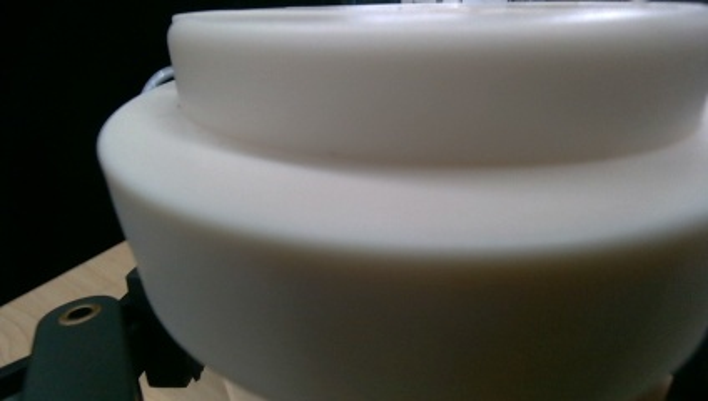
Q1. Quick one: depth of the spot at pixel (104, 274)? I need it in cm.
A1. 44.2 cm

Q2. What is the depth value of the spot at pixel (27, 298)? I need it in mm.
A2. 408 mm

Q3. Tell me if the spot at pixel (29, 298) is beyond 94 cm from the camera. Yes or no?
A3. No

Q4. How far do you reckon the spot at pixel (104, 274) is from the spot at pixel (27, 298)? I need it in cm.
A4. 7.4 cm

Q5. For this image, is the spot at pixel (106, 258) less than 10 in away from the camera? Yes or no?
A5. No

